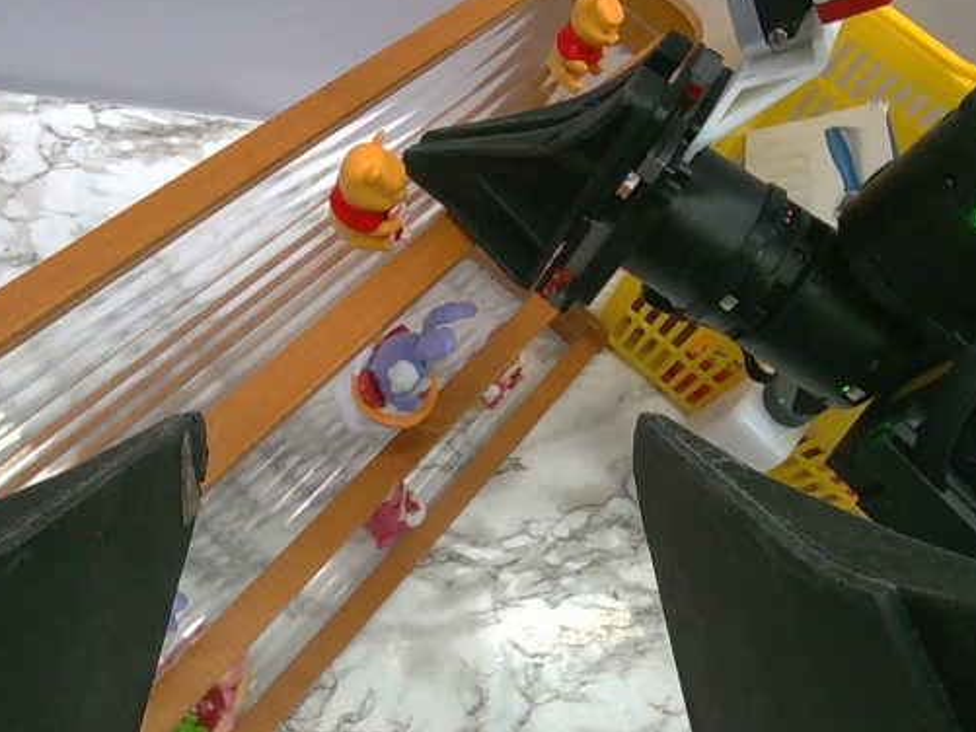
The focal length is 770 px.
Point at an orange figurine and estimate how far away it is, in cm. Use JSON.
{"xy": [597, 16], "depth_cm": 37.2}
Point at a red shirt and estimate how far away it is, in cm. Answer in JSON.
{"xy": [571, 45], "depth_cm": 38.7}
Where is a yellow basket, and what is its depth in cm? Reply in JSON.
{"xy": [887, 61], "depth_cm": 64.7}
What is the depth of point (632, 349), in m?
0.666
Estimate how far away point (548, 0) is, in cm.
43.8
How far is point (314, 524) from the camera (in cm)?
39.5
